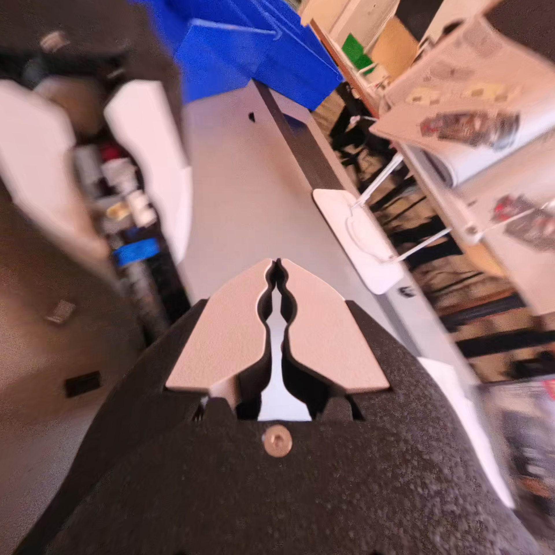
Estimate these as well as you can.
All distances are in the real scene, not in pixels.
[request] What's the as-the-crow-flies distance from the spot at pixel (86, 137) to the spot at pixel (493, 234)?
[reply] 40.8 cm
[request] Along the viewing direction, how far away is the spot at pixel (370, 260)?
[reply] 43.1 cm
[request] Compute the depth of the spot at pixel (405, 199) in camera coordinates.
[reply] 328.7 cm
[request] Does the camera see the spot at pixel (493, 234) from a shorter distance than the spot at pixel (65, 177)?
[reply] nope
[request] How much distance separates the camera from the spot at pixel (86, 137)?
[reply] 13.3 cm
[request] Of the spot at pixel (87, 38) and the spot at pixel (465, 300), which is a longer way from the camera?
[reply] the spot at pixel (465, 300)
